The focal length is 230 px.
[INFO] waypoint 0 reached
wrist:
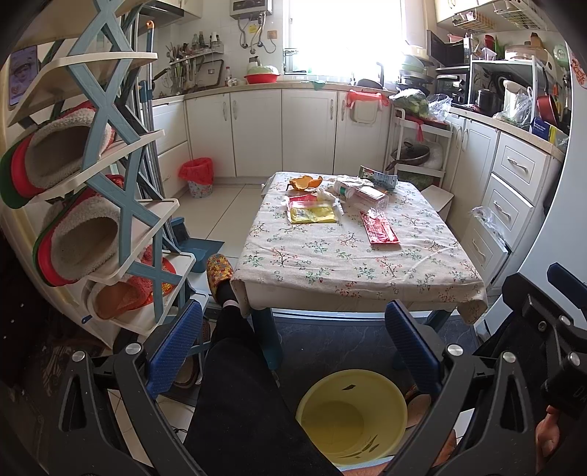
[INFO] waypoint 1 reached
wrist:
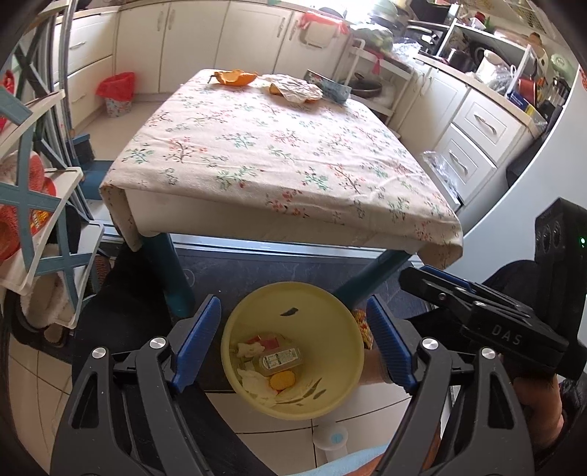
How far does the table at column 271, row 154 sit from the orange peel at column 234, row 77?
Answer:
approx. 0.29 meters
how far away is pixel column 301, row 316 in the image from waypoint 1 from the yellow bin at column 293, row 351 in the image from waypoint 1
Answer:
approx. 0.09 meters
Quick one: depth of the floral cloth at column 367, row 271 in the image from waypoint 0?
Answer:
approx. 0.39 meters
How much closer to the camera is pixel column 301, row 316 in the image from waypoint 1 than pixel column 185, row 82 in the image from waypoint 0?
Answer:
1.04 meters
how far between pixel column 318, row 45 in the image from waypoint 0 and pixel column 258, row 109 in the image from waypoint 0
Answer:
approx. 0.93 meters
